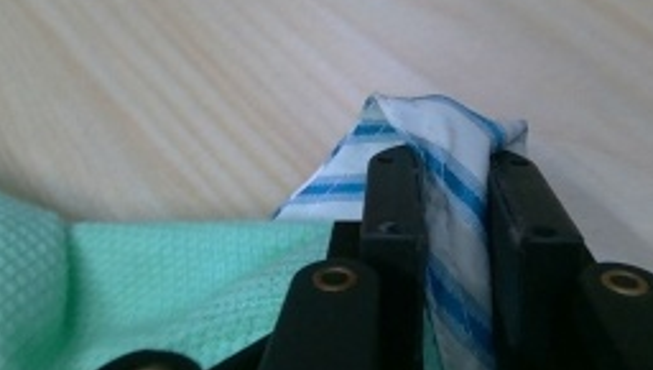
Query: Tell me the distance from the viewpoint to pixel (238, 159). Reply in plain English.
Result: Pixel (238, 159) lies at roughly 14.9 cm from the camera.
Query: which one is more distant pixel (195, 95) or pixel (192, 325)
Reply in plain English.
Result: Between pixel (195, 95) and pixel (192, 325), the more distant from the lens is pixel (195, 95).
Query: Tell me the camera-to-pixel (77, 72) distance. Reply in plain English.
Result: Pixel (77, 72) sits 16.7 cm from the camera.
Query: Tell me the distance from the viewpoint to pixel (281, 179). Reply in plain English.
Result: The distance from the camera to pixel (281, 179) is 14.5 cm.
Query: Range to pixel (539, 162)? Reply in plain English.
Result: The camera is separated from pixel (539, 162) by 13.4 cm.
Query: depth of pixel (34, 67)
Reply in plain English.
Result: Pixel (34, 67) sits 17.1 cm from the camera.
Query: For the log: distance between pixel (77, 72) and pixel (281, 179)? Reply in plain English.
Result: The distance separating pixel (77, 72) and pixel (281, 179) is roughly 7.1 cm.
